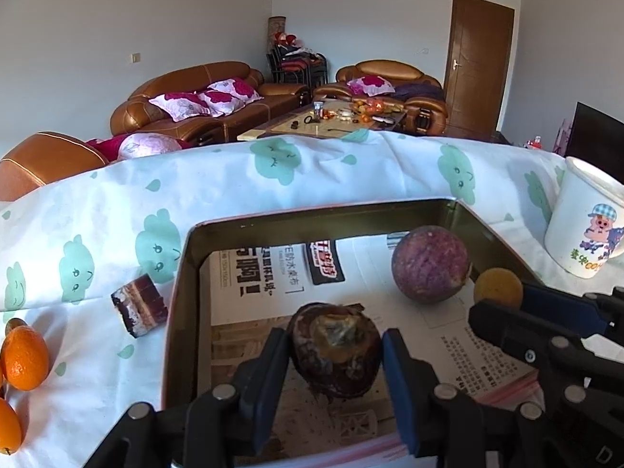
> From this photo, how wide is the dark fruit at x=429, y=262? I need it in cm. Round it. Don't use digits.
Five centimetres
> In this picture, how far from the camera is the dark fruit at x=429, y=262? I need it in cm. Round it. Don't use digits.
Sixteen centimetres
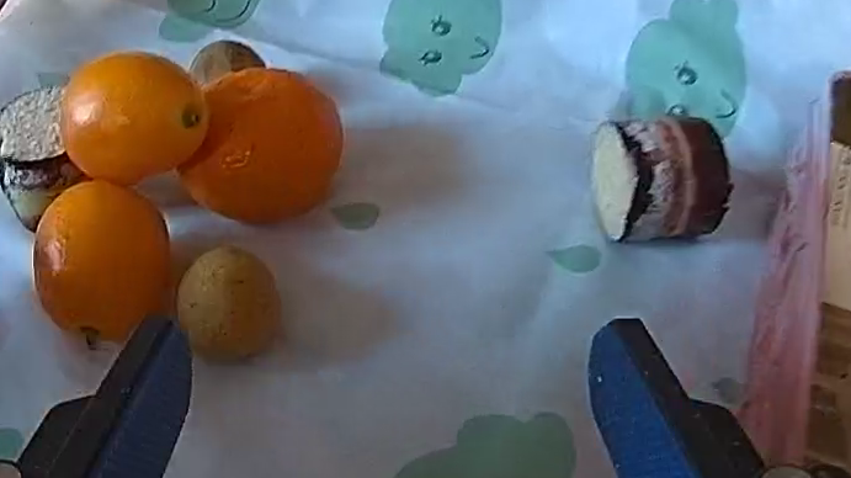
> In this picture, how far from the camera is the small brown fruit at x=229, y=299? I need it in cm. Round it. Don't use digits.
Seventeen centimetres
